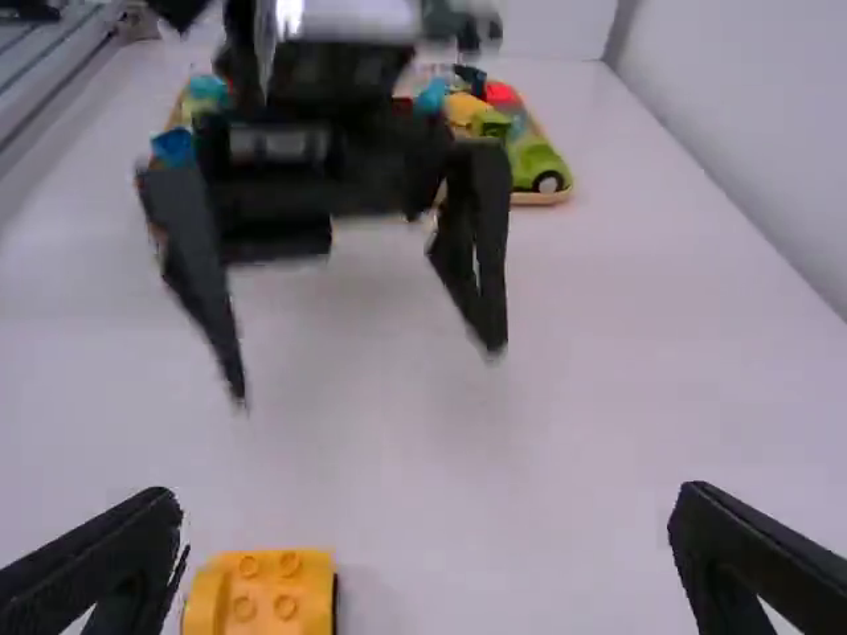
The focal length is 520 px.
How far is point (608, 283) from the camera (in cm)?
40.3
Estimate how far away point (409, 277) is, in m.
0.388
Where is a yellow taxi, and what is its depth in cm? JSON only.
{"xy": [267, 599], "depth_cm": 20.6}
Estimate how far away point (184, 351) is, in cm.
32.2
